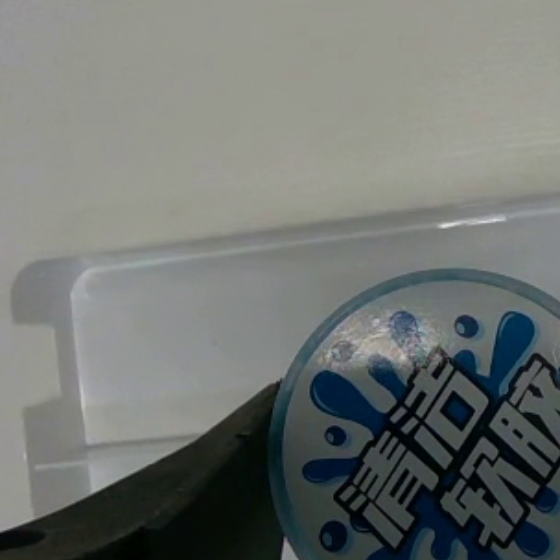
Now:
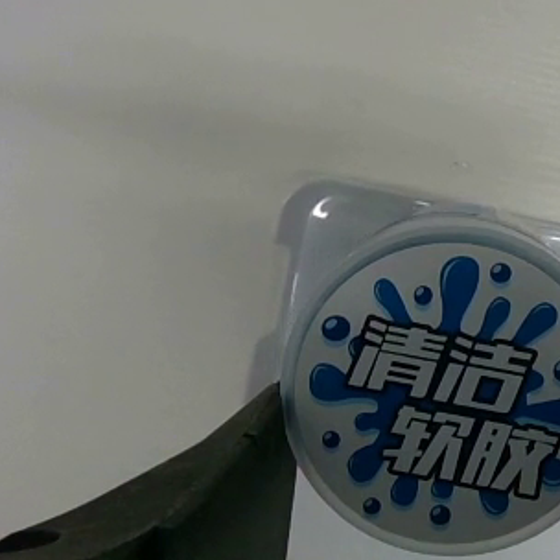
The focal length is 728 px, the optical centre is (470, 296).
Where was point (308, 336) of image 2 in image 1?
moved
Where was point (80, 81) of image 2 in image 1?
out of view
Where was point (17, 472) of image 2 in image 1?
out of view
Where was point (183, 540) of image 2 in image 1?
on the gripper
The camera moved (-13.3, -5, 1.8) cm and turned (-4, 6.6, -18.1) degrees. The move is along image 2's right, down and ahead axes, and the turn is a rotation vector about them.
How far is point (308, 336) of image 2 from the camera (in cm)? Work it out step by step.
Match in image 1: it moved, so can't triangulate
Depth by eye ≈ 12.9 cm
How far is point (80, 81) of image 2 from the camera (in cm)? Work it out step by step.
Match in image 1: out of view, so can't triangulate
Depth by eye ≈ 26.3 cm
